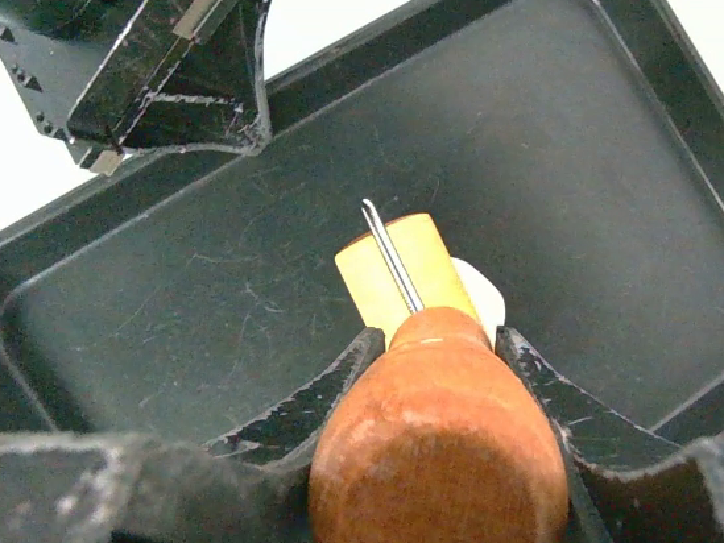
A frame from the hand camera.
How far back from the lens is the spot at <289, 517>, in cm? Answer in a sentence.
Seen from the camera, the spot at <289, 517> lies at a depth of 6.2 cm.

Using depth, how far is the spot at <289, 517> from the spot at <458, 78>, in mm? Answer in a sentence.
Taking depth into account, the spot at <289, 517> and the spot at <458, 78> are 241 mm apart.

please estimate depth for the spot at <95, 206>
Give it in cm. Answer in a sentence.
The distance from the camera to the spot at <95, 206> is 24.9 cm.

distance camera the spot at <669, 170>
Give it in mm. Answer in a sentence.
The camera sees the spot at <669, 170> at a depth of 262 mm.

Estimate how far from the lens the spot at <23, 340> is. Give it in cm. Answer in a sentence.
The camera sees the spot at <23, 340> at a depth of 26.1 cm.

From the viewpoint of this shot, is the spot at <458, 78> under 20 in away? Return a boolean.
True

